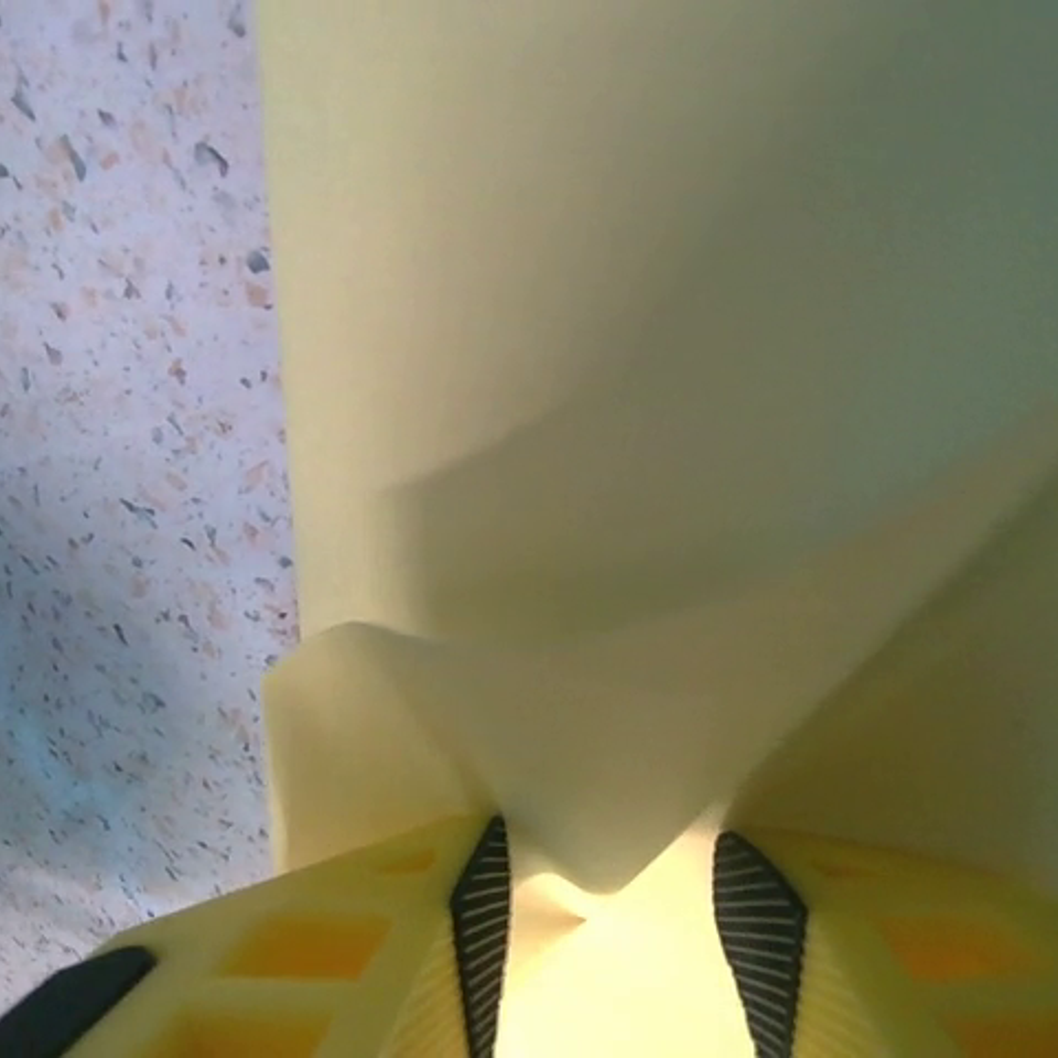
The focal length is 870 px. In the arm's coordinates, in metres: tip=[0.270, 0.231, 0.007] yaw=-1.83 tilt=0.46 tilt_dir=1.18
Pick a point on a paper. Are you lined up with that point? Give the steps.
Paper: pixel (790, 331)
Going straight down, the gripper lands at: (640, 839)
Error right in the image ~ 0.013 m
Error up in the image ~ 0.056 m
Image right, in the arm's axes = (cos(yaw), sin(yaw)) = (cos(-1.83), sin(-1.83)) = (-0.256, -0.967)
Image up, in the arm's axes = (-sin(yaw), cos(yaw)) = (0.967, -0.256)
Move = error right * image right + error up * image up = 0.013 * (-0.256, -0.967) + 0.056 * (0.967, -0.256) = (0.051, -0.027) m
Target = tip + move = (0.270, 0.231) + (0.051, -0.027) = (0.321, 0.204) m
Length of the move = sqrt(0.051**2 + (-0.027)**2) = 0.058 m
Lined up (within 0.02 m)? 0.058 >= 0.02, so no
